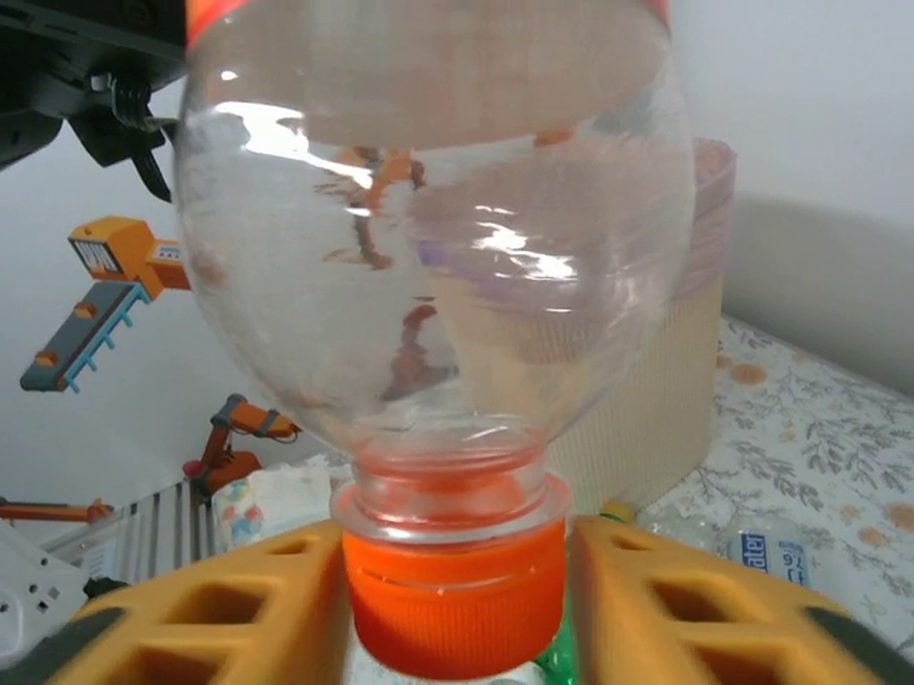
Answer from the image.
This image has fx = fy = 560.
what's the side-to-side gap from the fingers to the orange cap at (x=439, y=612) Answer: left by 0.003 m
